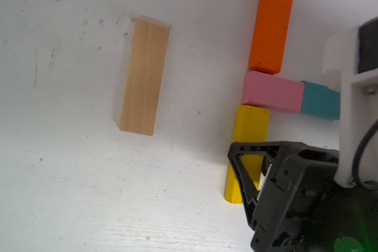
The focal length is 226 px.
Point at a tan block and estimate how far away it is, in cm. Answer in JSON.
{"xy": [143, 76], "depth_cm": 19.3}
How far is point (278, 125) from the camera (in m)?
0.237
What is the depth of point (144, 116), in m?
0.197
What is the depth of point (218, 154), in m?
0.224
